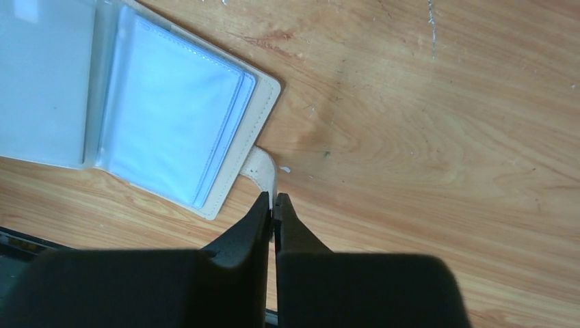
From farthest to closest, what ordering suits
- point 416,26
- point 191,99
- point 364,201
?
point 364,201 > point 191,99 > point 416,26

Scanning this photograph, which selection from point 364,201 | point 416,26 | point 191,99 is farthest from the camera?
point 364,201

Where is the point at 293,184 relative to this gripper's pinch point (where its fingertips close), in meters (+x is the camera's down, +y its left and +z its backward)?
(-0.006, -0.010, -0.029)

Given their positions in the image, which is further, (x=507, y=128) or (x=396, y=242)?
(x=396, y=242)

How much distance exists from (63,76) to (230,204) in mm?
116

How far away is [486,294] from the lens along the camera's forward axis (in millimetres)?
205

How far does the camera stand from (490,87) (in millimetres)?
136

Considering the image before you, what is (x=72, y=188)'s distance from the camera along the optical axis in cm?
20.2

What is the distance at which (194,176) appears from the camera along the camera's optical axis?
179 millimetres

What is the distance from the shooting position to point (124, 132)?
0.555 feet

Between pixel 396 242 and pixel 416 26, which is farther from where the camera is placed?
pixel 396 242

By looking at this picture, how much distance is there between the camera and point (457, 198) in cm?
16.9

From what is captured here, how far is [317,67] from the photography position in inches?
5.58

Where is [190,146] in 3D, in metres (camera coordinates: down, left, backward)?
(-0.009, 0.055, -0.168)

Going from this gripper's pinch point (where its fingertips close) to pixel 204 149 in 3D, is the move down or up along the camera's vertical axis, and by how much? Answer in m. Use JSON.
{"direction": "up", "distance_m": 0.027}

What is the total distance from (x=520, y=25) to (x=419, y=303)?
0.145 metres

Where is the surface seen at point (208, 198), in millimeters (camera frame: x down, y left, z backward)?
(23, 50, -188)

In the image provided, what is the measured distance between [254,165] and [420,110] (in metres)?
0.094

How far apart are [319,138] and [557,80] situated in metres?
0.111

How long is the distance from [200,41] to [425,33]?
0.103 metres

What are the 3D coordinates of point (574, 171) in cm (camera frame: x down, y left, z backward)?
(0.5, -15.0, -15.3)

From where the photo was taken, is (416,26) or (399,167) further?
(399,167)

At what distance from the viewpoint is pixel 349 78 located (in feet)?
0.468

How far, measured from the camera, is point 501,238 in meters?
0.179

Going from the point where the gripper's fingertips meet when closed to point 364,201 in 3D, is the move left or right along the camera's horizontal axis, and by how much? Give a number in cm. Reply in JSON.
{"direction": "right", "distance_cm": 5.2}

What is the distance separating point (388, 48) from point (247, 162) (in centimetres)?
9.5

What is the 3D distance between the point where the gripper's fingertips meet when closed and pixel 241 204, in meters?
0.048
